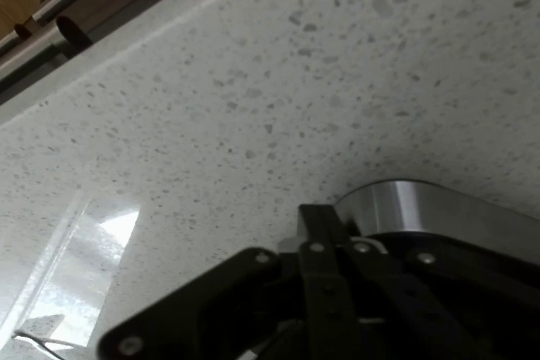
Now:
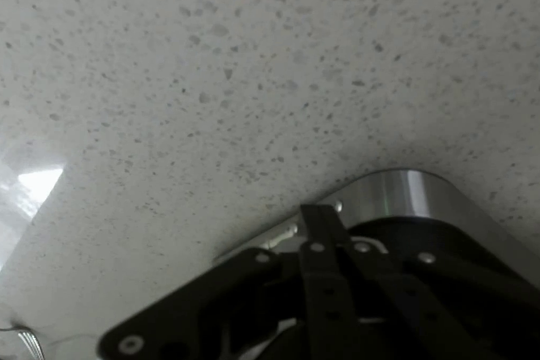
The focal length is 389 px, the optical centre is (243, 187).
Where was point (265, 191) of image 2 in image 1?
hidden
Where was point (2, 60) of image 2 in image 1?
[71, 153]
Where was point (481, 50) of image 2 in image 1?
[531, 58]
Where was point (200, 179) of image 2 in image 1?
[261, 226]
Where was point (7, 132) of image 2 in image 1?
[83, 210]
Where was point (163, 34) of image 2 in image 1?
[202, 106]
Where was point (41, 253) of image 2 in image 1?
[128, 309]
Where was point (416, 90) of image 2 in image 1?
[466, 109]
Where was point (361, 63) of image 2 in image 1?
[401, 95]
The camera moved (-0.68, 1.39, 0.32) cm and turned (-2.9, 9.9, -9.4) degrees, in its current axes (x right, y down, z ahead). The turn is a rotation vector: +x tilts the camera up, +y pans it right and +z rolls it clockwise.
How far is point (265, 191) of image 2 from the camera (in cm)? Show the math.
Same point in image 1: hidden, so can't triangulate
Depth by eye ≈ 21.9 cm
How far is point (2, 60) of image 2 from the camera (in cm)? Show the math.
Same point in image 1: (71, 153)
Lens distortion: small
Without the rotation = (71, 153) rotated by (2.9, -9.9, 9.4) degrees = (-8, 92)
Parallax in y = 92 - 60 = 32 px
Pixels from centre = 92 - 187 = -95 px
Depth = (focal length * move down - pixels from centre * move ahead) / parallax = (389 * 1.39 - (-95) * 0.32) / 32 = (540.71 - (-30.4)) / 32 = 571.11 / 32 = 17.8 cm
